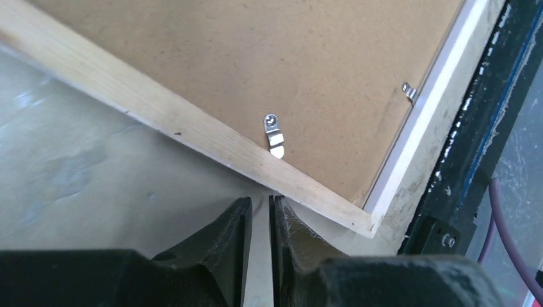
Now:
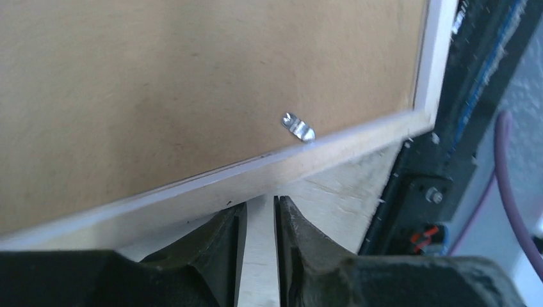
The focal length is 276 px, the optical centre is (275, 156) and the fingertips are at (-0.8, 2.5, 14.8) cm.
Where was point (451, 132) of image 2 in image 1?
[459, 189]
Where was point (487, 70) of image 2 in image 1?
[485, 144]
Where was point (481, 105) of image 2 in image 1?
[479, 173]
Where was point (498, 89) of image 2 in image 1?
[491, 162]
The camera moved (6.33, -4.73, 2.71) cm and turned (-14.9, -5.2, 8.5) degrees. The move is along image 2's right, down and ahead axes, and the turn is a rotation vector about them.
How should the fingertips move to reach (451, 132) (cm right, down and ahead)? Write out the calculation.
Same point in image 1: (459, 189)
Lens distortion: small
With the camera's turn undone = (459, 189) rotated by (14.9, 5.2, -8.5) degrees = (499, 85)
Parallax in x = 499 - 451 = 48 px
Pixels from centre = 499 - 275 = 224 px
Depth = (focal length × move right - pixels from centre × move ahead) / parallax = (276 × 6.33 - 224 × 2.71) / 48 = (1747.08 - 607.04) / 48 = 1140.04 / 48 = 23.8 cm
Right of the camera ≈ 15.4 cm
Down from the camera ≈ -2.1 cm
Offset = (right, down, depth) - fingertips = (15.4, -2.1, 23.8) - (-0.8, 2.5, 14.8) = (16.2, -4.6, 9.0) cm
Between the fingers? no
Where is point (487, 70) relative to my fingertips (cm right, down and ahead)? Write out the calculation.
Same point in image 1: (485, 144)
Lens distortion: small
With the camera's turn undone = (485, 144) rotated by (14.9, 5.2, -8.5) degrees = (533, 27)
Parallax in x = 533 - 487 = 46 px
Pixels from centre = 533 - 275 = 258 px
Depth = (focal length × move right - pixels from centre × move ahead) / parallax = (276 × 6.33 - 258 × 2.71) / 46 = (1747.08 - 699.18) / 46 = 1047.9 / 46 = 22.8 cm
Right of the camera ≈ 17.8 cm
Down from the camera ≈ -7.2 cm
Offset = (right, down, depth) - fingertips = (17.8, -7.2, 22.8) - (-0.8, 2.5, 14.8) = (18.6, -9.7, 8.0) cm
Between the fingers? no
